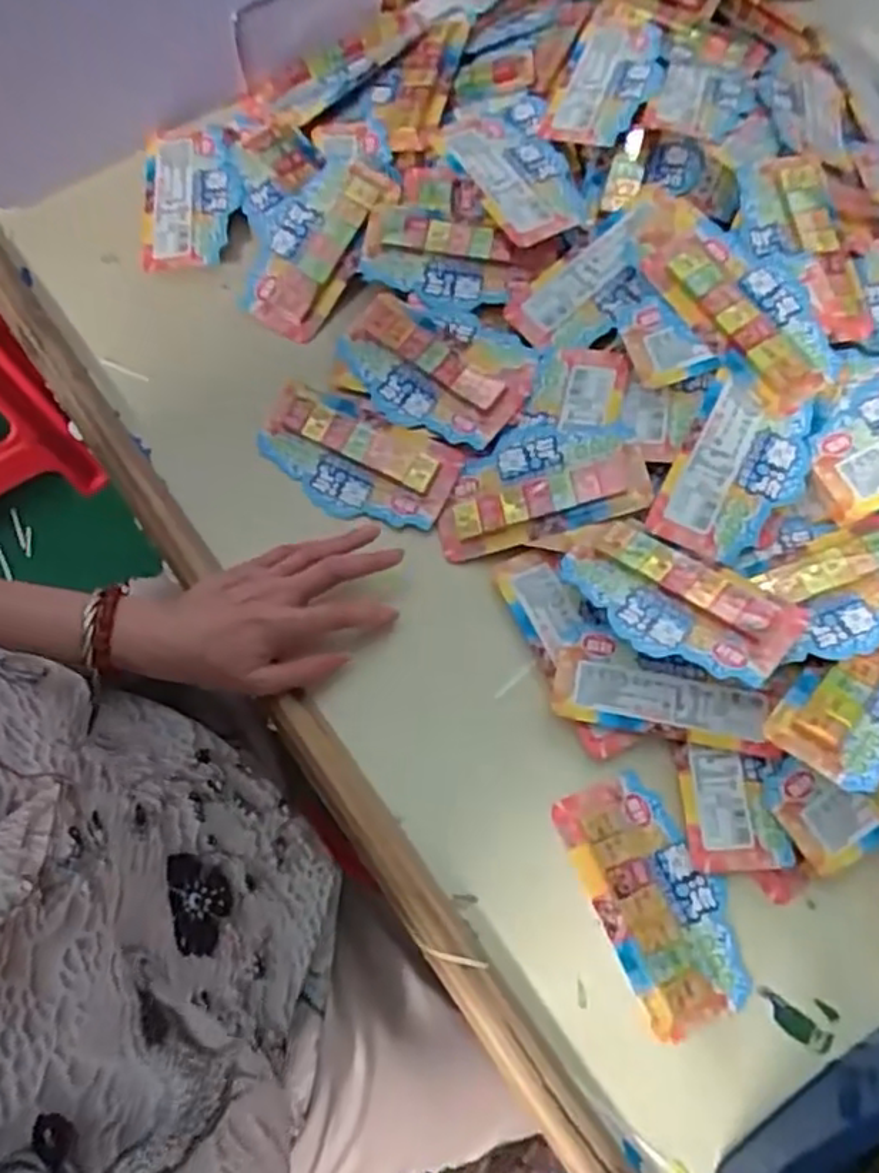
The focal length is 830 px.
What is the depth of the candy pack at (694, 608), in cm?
52.1
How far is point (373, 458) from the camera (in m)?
0.60
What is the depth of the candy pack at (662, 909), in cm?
50.3
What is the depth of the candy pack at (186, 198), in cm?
68.4
